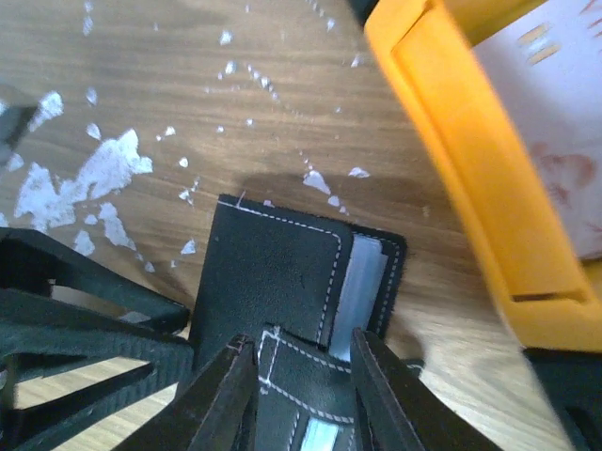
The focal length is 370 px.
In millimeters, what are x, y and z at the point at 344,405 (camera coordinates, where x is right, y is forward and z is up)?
(14, 122, -59)

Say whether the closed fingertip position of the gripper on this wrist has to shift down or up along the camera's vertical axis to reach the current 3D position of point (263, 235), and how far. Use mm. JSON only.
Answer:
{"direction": "up", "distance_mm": 30}

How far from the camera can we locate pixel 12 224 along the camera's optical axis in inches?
8.28

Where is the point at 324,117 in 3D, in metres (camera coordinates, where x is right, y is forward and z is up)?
(0.010, 0.163, 0.048)

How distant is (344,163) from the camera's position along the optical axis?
0.161m

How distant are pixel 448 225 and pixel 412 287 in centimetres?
2.9

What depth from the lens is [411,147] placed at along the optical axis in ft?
0.503

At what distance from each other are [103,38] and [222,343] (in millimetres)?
172

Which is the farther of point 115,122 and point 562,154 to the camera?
point 115,122

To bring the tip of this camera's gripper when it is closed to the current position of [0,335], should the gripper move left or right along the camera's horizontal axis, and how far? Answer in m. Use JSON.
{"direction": "left", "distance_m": 0.086}

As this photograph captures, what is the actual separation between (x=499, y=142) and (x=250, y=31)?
12.6 cm

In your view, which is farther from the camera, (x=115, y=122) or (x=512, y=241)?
(x=115, y=122)

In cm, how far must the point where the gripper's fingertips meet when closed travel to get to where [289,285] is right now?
4.2

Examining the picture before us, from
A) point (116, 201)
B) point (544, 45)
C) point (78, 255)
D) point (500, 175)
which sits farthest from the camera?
point (116, 201)

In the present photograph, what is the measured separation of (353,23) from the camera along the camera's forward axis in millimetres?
160

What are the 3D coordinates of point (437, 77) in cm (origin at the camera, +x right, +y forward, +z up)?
(4.2, 11.3, 4.6)

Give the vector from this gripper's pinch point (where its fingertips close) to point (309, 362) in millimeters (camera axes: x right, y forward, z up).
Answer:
(2, 32, -14)

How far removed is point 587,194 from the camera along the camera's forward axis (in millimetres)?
126

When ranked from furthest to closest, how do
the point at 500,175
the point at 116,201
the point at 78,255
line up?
the point at 116,201 → the point at 78,255 → the point at 500,175

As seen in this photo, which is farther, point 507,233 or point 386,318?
point 386,318

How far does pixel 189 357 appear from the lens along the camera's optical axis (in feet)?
0.488

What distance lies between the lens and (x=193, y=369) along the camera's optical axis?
156mm

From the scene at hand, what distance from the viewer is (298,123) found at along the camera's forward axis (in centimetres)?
16.6

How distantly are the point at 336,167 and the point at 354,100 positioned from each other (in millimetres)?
30

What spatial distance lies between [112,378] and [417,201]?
0.457 ft

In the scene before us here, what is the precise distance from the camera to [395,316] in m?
0.154
